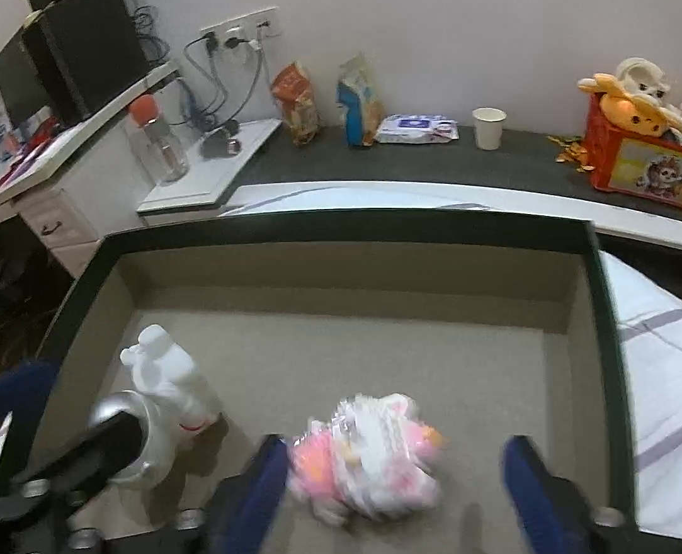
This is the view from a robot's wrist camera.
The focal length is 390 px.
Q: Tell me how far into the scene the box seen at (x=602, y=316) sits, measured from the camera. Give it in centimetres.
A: It's 12.0 cm away.
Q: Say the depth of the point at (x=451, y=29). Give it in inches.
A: Depth: 30.5 in.
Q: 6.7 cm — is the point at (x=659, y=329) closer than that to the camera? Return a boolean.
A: False
